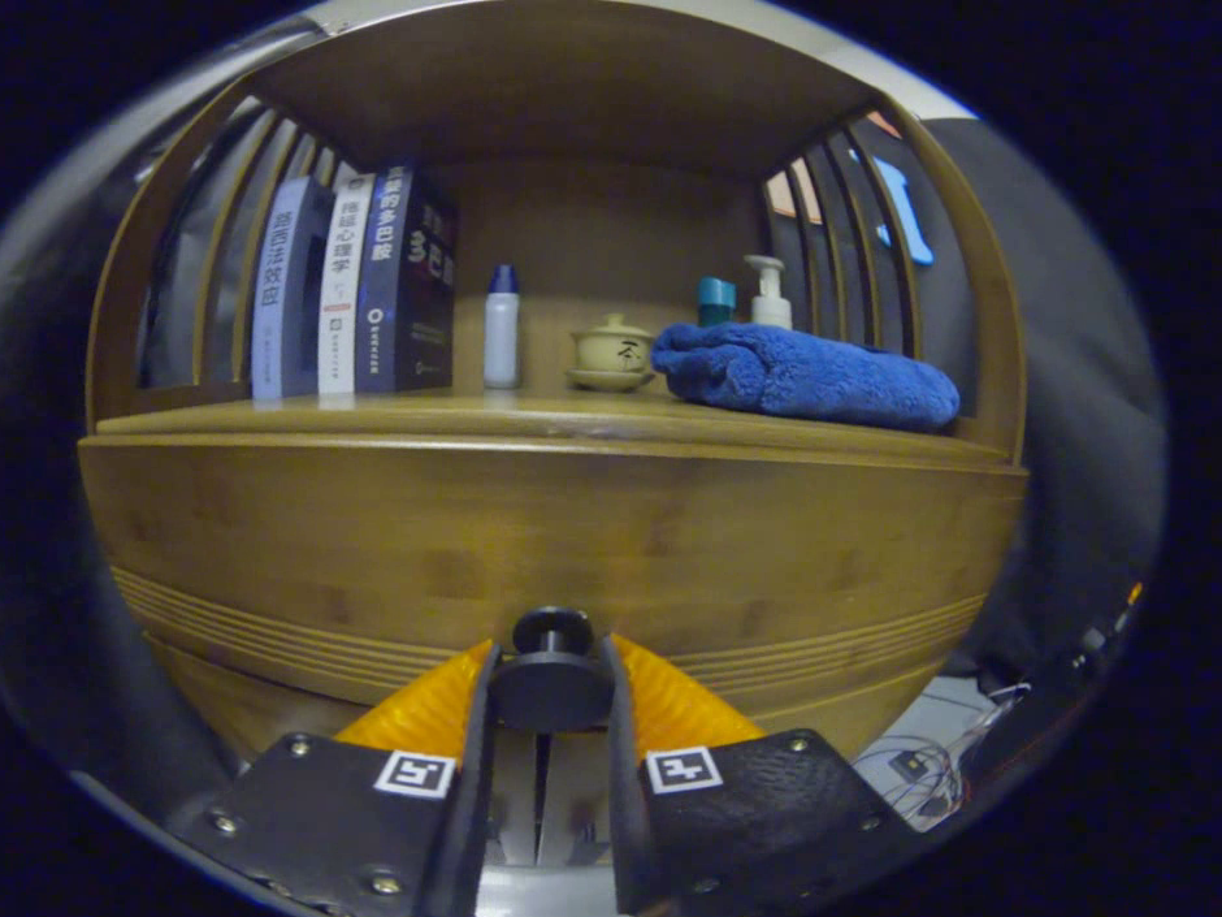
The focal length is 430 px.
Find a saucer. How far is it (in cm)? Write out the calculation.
Pixel: (594, 379)
Edge pixels: (569, 378), (647, 381)
Size in the image = sqrt((647 - 569)^2 + (381 - 378)^2) = 78 px
Physical size ≈ 6.9 cm
Depth = focal length * physical size / size in the image = 430 * 6.9 / 78 = 38.0 cm
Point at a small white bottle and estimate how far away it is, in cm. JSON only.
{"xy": [502, 288], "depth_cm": 35.3}
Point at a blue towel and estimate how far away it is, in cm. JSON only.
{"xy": [757, 368], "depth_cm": 17.9}
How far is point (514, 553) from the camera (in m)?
0.131
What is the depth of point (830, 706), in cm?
14.7
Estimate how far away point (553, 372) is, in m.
0.466
